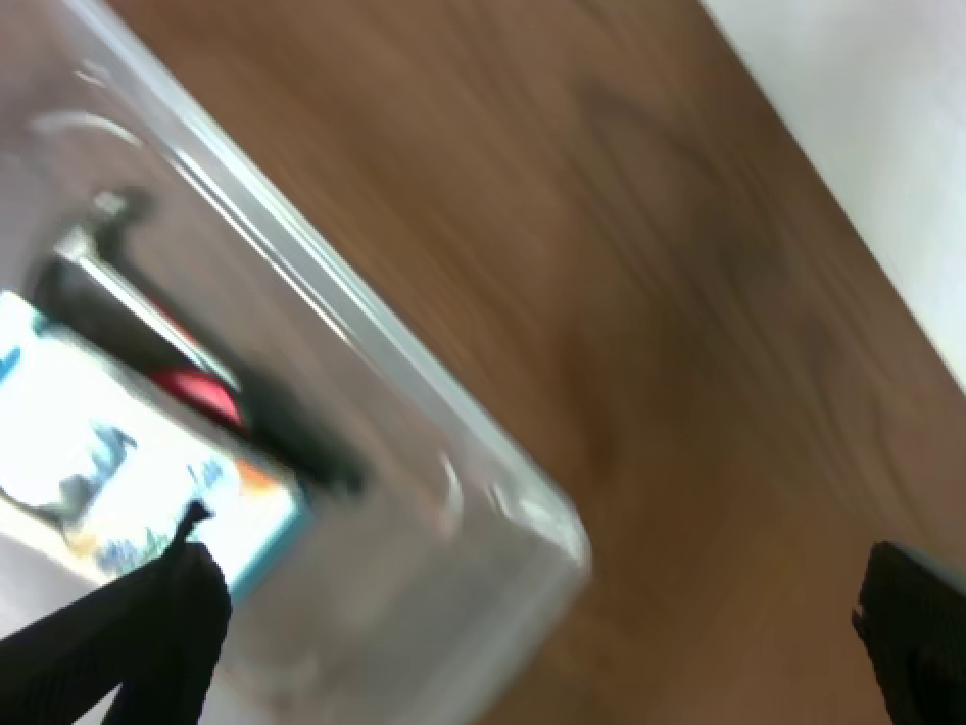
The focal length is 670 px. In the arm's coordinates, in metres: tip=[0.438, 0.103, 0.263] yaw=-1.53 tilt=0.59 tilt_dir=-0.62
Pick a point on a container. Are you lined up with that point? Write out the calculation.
Container: pixel (401, 613)
Spot straight below the gripper: (338, 433)
Gap right in the picture: about 0.035 m
Gap up in the picture: about -0.100 m
Picture right, in the arm's axes = (cos(yaw), sin(yaw)) = (cos(-1.53), sin(-1.53)) = (0.041, -0.999)
Picture up, in the arm's axes = (-sin(yaw), cos(yaw)) = (0.999, 0.041)
Move = gap right * picture right + gap up * picture up = 0.035 * (0.041, -0.999) + (-0.100) * (0.999, 0.041) = (-0.098, -0.039) m
New position = tip + move = (0.438, 0.103) + (-0.098, -0.039) = (0.340, 0.064) m
Distance to move = sqrt((-0.098)^2 + (-0.039)^2) = 0.105 m
Lined up (within 0.02 m)? 0.105 >= 0.02, so no
